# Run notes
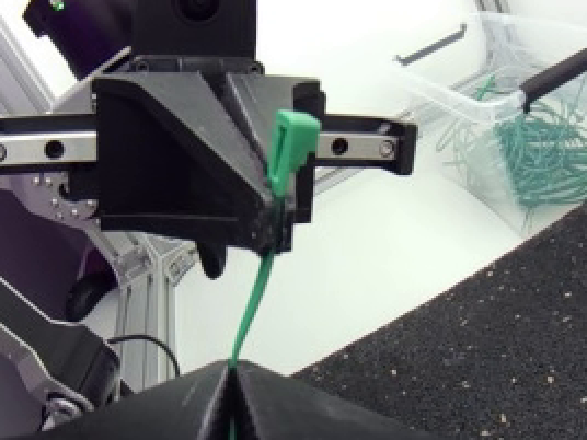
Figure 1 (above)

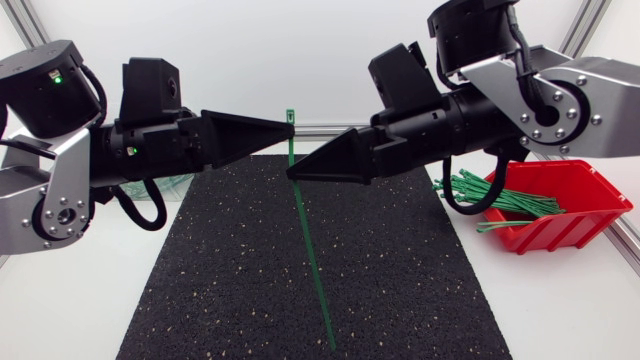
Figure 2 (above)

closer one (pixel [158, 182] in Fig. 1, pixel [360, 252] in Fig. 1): pixel [158, 182] in Fig. 1
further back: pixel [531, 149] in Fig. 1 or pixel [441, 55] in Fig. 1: pixel [441, 55] in Fig. 1
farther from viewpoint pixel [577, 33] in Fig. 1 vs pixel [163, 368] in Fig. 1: pixel [163, 368] in Fig. 1
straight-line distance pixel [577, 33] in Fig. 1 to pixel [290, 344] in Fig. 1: 18.4 inches
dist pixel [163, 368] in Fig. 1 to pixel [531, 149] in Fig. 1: 18.7 inches
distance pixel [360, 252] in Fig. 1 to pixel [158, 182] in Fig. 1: 19.6 inches
